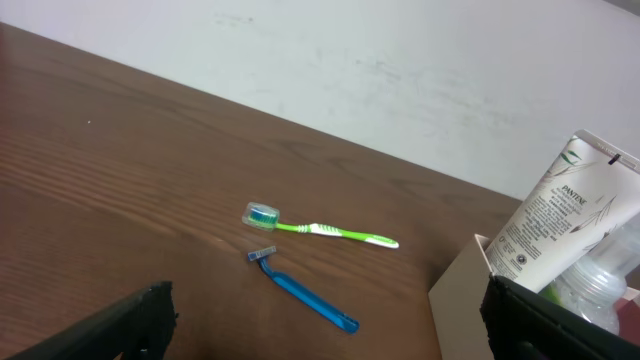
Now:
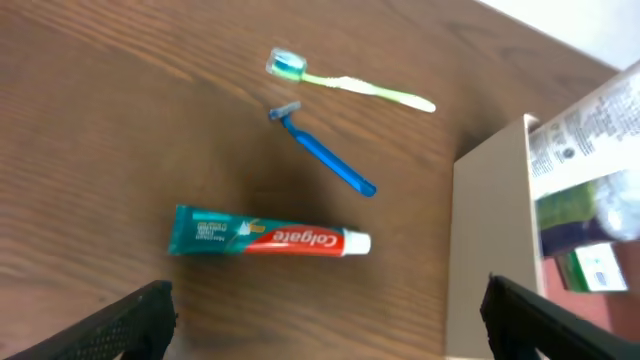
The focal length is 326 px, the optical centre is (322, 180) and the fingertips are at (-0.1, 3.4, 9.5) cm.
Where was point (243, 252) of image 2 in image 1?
out of view
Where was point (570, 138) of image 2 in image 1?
[517, 246]
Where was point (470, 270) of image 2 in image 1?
out of view
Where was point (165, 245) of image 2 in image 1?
out of view
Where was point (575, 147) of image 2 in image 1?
[524, 253]
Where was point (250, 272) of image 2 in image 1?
out of view
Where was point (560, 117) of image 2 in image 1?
[503, 231]
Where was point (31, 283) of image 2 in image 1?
out of view
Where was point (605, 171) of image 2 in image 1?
[558, 270]
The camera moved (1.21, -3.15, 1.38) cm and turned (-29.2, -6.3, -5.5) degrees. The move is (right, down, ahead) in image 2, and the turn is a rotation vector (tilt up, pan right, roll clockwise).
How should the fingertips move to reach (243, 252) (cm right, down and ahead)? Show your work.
Match in image 1: out of view, so can't triangulate
Depth by eye ≈ 23.1 cm
Right of the camera = (x - centre x) × depth / focal length = (243 - 322) × 23.1 / 326 = -5.6 cm
Down from the camera = (y - centre y) × depth / focal length = (252 - 180) × 23.1 / 326 = 5.1 cm
From the fingertips = (right, down, depth) - fingertips = (-5.6, 5.1, 23.1) - (-0.1, 3.4, 9.5) = (-5.5, 1.7, 13.6) cm
If I closed now, would that point be between the fingertips? no
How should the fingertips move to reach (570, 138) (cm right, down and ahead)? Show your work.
Match in image 1: (517, 246)
Lens distortion: small
Corrected for the turn = (517, 246) rotated by (29.2, 6.3, 5.5) degrees = (573, 97)
Shift in y = 97 - 138 = -41 px
Pixels from centre = 97 - 180 = -83 px
Depth = (focal length × move down - pixels from centre × move ahead) / shift = (326 × (-3.15) - (-83) × 1.38) / (-41) = (-1026.9 - (-114.54)) / (-41) = -912.36 / (-41) = 22.3 cm
Right of the camera ≈ 17.2 cm
Down from the camera ≈ -2.9 cm
From the fingertips = (right, down, depth) - fingertips = (17.2, -2.9, 22.3) - (-0.1, 3.4, 9.5) = (17.3, -6.3, 12.8) cm
If I closed now, would that point be between the fingertips? no
